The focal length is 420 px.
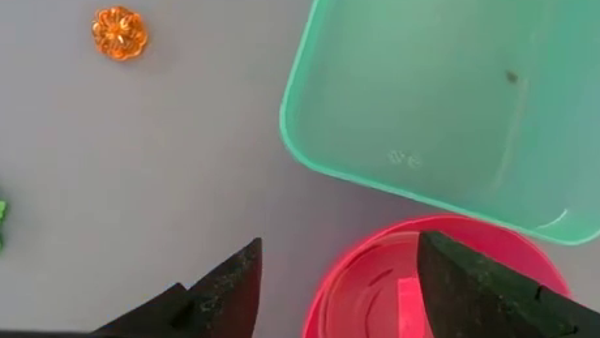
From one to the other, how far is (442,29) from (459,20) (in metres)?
0.01

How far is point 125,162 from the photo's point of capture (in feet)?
0.66

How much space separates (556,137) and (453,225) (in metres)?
0.07

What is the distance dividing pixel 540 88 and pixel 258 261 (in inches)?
7.41

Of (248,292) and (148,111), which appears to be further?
(148,111)

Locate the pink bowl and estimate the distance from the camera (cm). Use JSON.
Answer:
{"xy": [384, 329], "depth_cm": 20.9}

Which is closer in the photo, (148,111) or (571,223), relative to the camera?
(571,223)

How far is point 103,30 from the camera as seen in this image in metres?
0.19

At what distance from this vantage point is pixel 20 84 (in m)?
0.19

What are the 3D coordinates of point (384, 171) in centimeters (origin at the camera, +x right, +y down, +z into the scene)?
(4.2, 0.1, 21.4)

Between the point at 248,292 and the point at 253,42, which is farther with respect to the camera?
the point at 253,42

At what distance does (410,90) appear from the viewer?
0.705 feet

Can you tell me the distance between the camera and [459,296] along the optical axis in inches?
3.17

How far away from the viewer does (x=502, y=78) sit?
22.0cm

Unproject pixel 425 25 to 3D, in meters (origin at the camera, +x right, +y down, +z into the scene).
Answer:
(0.064, -0.072, 0.216)

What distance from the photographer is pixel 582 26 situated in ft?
0.68

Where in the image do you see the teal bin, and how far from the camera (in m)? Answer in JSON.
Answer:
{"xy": [483, 82], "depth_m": 0.219}

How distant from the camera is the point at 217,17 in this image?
0.20 metres

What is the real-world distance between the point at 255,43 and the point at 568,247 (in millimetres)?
195
